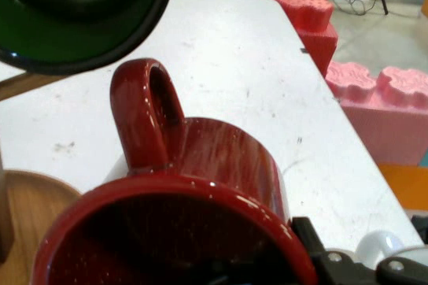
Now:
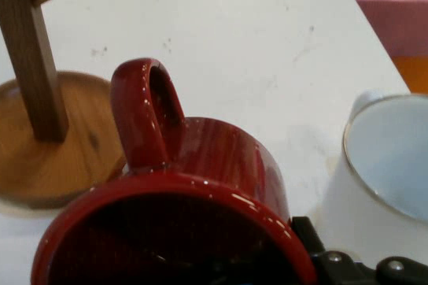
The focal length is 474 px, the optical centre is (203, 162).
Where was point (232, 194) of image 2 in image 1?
moved
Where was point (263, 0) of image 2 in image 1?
[248, 104]
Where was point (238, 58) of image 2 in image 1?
hidden
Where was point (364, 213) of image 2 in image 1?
out of view
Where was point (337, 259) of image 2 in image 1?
on the gripper
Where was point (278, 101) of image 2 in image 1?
hidden
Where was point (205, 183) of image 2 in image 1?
moved
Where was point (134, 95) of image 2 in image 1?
moved
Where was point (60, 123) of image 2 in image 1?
[3, 240]
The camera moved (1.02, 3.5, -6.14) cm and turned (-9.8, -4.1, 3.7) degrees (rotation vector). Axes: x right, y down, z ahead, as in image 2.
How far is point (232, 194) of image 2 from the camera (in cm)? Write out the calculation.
In image 1: it moved, so can't triangulate
Estimated depth ≈ 12.8 cm
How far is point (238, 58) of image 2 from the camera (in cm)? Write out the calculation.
In image 1: hidden, so can't triangulate
Estimated depth ≈ 50.5 cm
